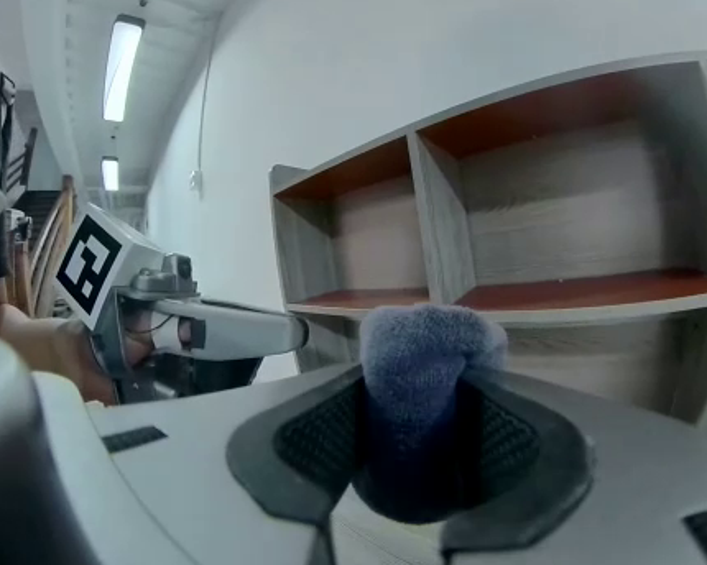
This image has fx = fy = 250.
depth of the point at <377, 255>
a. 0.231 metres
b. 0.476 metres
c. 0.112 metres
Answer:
b
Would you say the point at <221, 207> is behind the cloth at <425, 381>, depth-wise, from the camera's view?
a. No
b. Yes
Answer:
b
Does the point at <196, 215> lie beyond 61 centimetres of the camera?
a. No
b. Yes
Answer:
b
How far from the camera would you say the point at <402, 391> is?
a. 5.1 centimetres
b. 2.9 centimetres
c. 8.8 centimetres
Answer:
c
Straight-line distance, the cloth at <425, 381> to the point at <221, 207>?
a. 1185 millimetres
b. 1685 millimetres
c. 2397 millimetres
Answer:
a
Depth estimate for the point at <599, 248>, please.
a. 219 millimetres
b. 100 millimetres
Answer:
a
